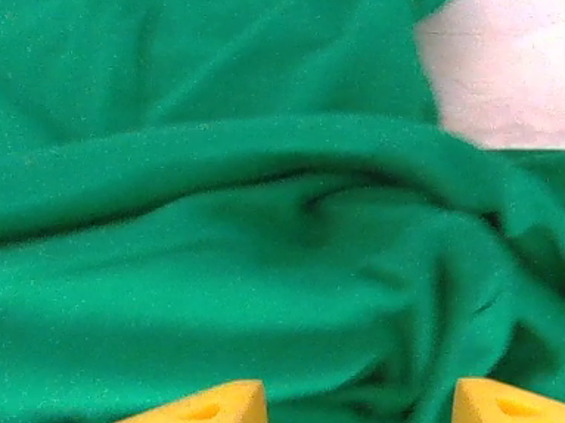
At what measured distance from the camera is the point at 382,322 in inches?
5.13

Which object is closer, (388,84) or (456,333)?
(456,333)

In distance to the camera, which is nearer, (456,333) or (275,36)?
(456,333)

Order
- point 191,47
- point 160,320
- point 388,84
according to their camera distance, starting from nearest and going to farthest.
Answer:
point 160,320 < point 388,84 < point 191,47

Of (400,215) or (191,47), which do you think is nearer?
(400,215)

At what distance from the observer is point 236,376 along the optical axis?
129mm

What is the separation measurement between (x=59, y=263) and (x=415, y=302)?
3.02 inches

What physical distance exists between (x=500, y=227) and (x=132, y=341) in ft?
0.308

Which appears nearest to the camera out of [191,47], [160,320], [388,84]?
[160,320]

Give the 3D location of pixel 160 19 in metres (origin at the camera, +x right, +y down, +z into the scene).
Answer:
(-0.053, -0.084, 0.258)

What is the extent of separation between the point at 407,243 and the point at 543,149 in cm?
10.0

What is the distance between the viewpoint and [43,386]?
0.416 ft

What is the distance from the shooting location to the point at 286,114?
19.2cm

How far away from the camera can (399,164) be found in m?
0.142

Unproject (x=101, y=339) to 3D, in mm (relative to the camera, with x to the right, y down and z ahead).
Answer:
(-38, 27, 128)

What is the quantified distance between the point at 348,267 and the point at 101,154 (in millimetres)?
62

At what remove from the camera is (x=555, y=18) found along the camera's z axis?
210mm

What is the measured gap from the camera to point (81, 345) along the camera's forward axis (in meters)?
0.128

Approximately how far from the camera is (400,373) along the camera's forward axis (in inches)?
5.30

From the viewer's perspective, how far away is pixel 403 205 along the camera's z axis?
0.144 m

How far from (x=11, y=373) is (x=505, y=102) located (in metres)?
0.180

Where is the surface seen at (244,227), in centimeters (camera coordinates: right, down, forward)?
(-0.9, 0.4, 13.7)

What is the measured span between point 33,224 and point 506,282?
109mm
